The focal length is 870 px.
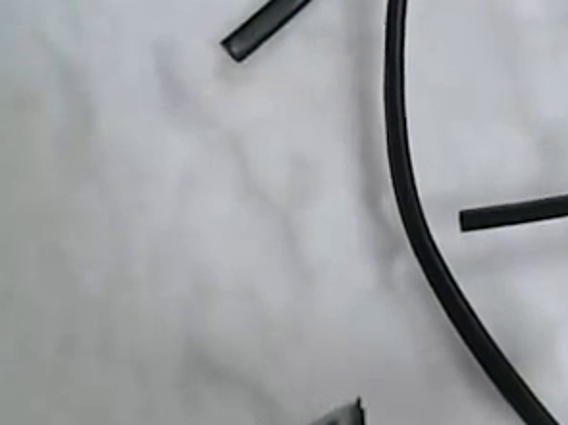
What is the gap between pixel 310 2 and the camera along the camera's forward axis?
171 millimetres

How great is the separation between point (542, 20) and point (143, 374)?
0.332ft

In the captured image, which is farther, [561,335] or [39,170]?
[39,170]

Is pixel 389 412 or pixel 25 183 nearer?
pixel 389 412

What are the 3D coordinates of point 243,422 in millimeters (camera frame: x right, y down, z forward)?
(-8, 40, 166)

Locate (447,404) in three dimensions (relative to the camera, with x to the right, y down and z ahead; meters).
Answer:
(0.030, 0.035, 0.155)

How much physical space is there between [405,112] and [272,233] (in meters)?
0.034

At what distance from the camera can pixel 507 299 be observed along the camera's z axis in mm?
153

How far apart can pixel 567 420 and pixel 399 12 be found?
3.17 inches

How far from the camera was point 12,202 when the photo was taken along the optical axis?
186 millimetres

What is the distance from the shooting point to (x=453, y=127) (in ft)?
0.525

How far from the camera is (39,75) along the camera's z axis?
0.188 m

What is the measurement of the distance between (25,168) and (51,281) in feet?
0.078

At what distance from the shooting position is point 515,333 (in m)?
0.152

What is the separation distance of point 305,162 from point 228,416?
0.051m

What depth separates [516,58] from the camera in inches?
6.21

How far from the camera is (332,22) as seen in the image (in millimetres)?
170

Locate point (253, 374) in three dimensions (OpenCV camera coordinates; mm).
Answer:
(-6, 31, 167)

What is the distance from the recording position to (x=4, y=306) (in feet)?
0.604

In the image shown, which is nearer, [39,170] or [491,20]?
[491,20]

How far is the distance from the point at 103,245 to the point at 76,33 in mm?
43
